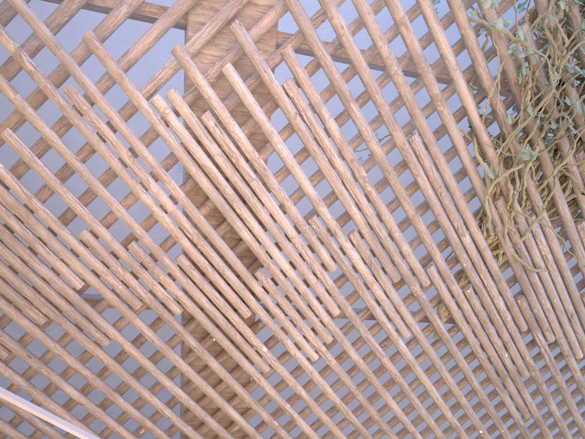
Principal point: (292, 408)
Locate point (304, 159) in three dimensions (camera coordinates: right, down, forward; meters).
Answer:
(0.04, -0.77, 1.45)

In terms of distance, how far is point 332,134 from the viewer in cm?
139

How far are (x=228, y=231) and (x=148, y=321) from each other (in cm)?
166

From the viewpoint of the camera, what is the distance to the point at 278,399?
172 centimetres

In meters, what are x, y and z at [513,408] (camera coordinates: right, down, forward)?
(0.96, 0.00, 2.03)

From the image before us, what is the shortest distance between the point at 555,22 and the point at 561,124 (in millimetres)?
284

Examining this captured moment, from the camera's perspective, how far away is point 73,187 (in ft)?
8.66

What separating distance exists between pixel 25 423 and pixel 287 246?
2.54 m

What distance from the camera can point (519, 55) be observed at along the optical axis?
1345mm

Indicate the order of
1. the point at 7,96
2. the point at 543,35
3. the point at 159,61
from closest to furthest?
the point at 7,96, the point at 543,35, the point at 159,61

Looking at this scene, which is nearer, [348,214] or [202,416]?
[348,214]

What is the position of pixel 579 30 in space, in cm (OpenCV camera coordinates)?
(84, -111, 138)

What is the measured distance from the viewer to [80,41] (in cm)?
237

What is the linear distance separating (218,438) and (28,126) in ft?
6.82

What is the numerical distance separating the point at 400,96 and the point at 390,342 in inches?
31.0

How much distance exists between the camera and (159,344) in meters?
1.52

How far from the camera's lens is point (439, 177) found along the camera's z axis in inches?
60.1

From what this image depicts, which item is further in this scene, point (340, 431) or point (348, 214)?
point (340, 431)

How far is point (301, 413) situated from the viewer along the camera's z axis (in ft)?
6.05

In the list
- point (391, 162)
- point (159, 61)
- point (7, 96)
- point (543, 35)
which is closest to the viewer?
point (7, 96)

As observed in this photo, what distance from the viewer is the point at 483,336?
5.99 feet

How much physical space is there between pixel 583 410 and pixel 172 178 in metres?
3.52

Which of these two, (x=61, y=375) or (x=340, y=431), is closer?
(x=61, y=375)
